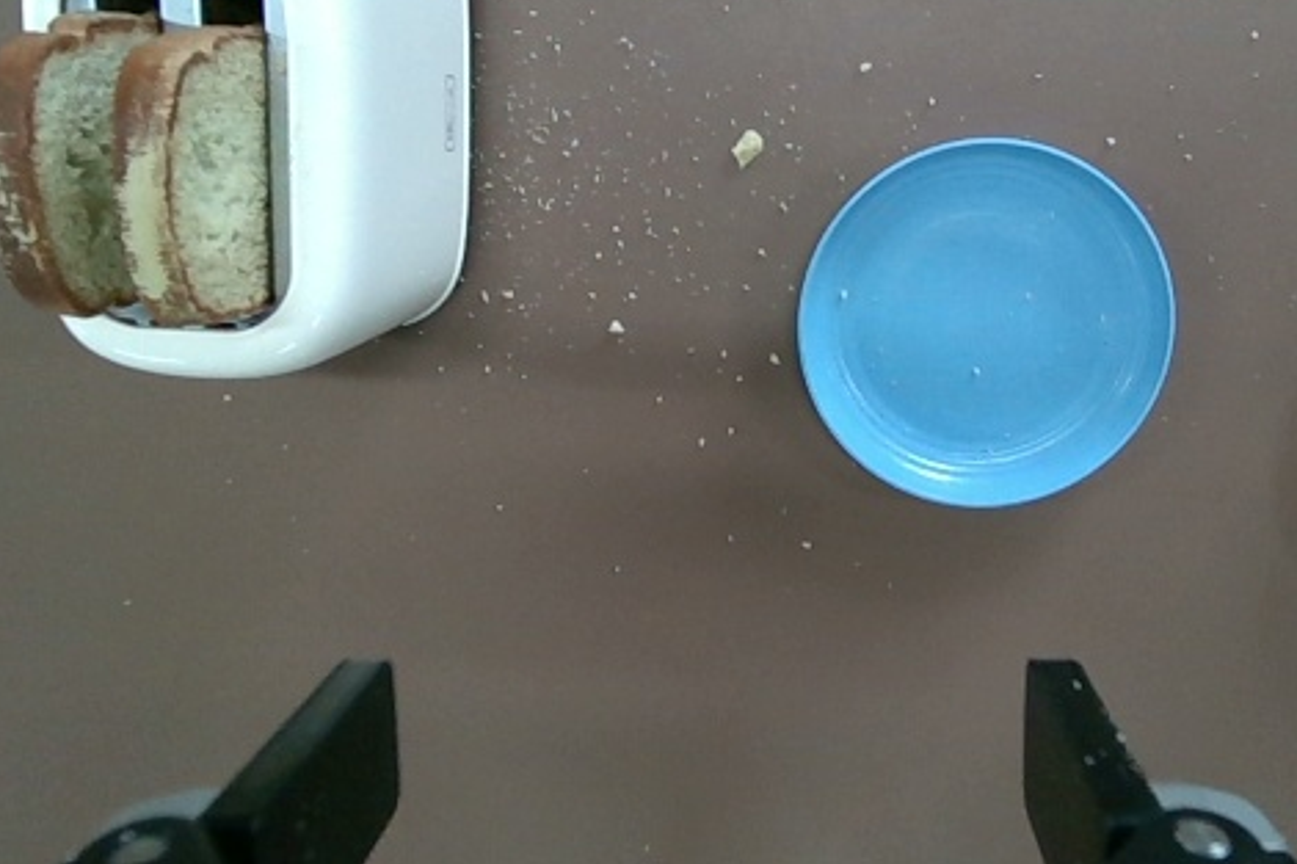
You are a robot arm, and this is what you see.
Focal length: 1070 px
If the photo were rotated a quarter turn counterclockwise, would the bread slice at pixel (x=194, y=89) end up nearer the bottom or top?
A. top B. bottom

B

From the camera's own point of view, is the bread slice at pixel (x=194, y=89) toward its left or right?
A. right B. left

B

